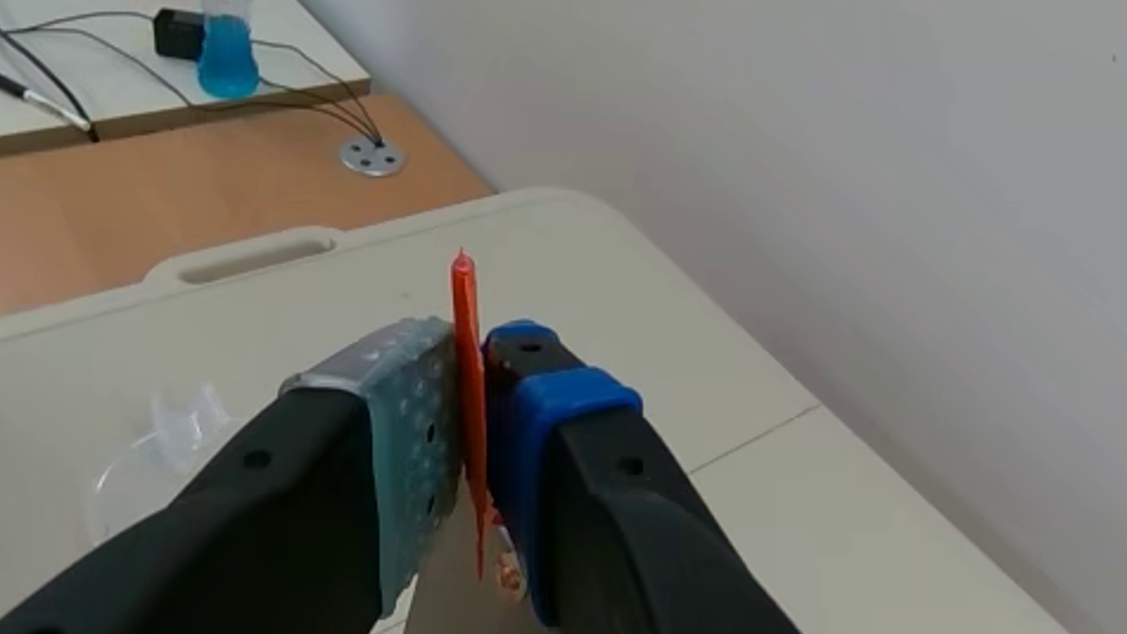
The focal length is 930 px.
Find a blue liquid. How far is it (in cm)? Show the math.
Pixel: (228, 70)
Edge pixels: (227, 17), (227, 98)
Apparent span = 98 - 17 = 81 px
Physical span ≈ 9.0 cm
Depth = focal length · physical span / apparent span = 930 · 9.0 / 81 = 103.3 cm
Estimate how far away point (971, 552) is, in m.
0.561
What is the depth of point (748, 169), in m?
0.787
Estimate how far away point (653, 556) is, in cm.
7.6
